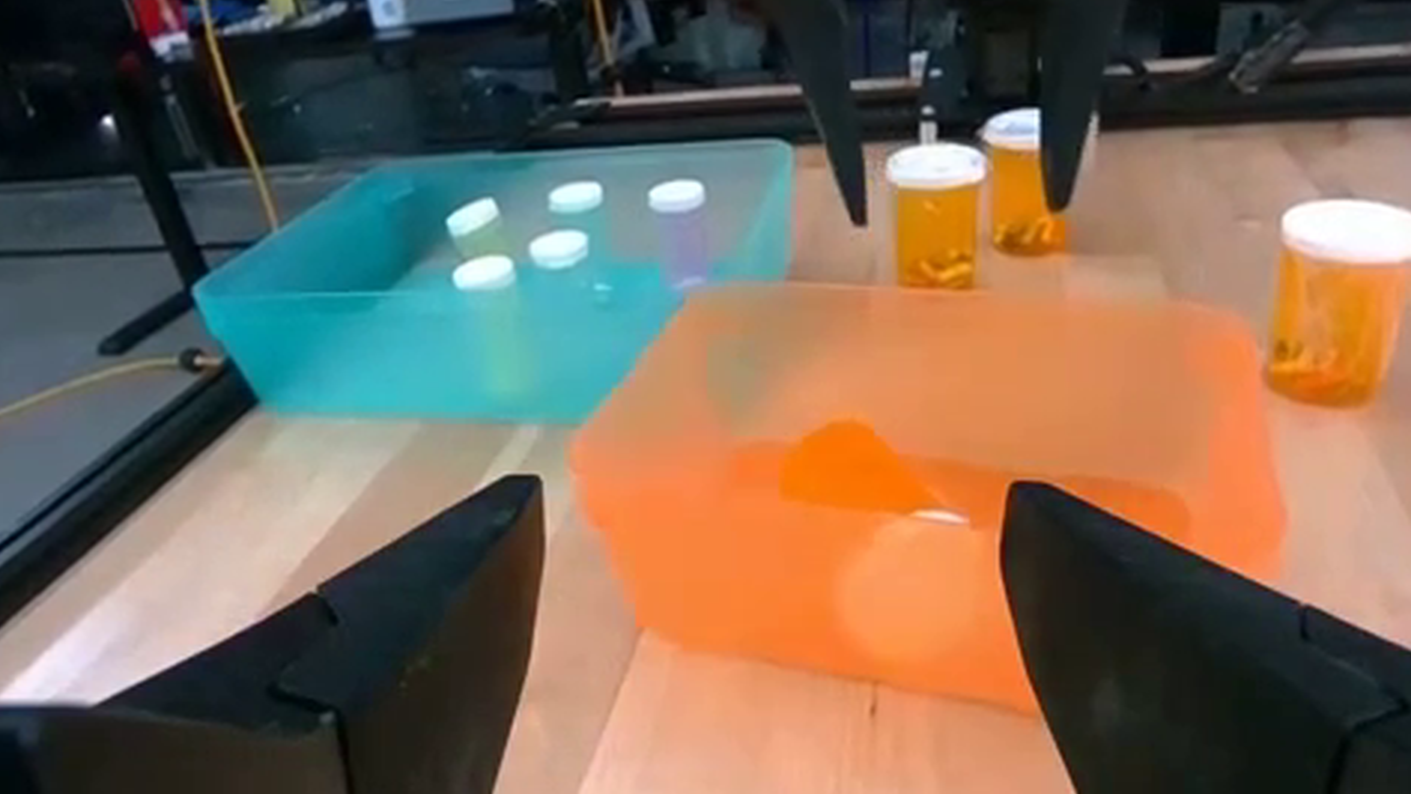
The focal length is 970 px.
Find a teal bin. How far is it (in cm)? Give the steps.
Position in the image: (341, 320)
Edges: (198, 306), (782, 275)
Size in pixels = √((782 - 198)² + (306 - 275)²) = 585 px
Actual size ≈ 27.6 cm
Distance = focal length · actual size / size in pixels = 970 · 27.6 / 585 = 45.8 cm
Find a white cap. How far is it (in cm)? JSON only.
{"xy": [1343, 231], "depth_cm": 35.9}
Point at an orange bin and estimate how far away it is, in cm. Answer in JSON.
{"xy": [812, 440], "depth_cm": 37.3}
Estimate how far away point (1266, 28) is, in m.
0.62
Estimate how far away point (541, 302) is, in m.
0.40
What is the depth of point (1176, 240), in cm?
50.7
